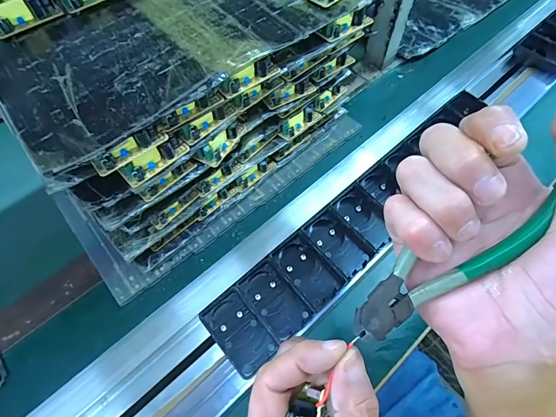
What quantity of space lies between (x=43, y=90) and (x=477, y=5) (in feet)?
2.45

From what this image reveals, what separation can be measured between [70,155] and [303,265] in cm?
22.8

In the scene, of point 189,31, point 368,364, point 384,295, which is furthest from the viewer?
point 368,364

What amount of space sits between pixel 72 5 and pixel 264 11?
191 millimetres

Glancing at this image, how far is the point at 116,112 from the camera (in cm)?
27.1

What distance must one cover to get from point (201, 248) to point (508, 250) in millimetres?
325

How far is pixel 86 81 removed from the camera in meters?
0.29

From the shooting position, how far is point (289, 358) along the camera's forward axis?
0.18 meters

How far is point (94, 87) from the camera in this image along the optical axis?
284 millimetres

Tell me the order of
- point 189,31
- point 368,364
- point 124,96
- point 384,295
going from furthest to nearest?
point 368,364, point 189,31, point 124,96, point 384,295

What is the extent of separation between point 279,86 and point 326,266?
7.89 inches

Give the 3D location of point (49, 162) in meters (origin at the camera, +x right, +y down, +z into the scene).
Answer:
(-0.170, -0.034, 0.249)

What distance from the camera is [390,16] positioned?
1.605 ft

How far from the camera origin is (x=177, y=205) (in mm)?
390

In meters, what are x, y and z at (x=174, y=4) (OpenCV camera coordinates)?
(-0.105, -0.208, 0.341)

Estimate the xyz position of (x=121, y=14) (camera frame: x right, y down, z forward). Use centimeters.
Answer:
(-15.8, -19.5, 33.6)

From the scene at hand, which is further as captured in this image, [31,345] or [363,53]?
[363,53]

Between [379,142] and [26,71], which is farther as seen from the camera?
[379,142]

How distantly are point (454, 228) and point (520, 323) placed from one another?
0.174 feet

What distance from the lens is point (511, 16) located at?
611 mm

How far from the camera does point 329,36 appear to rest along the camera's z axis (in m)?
0.35

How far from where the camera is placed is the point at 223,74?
29.0 cm

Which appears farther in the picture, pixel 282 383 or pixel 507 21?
pixel 507 21
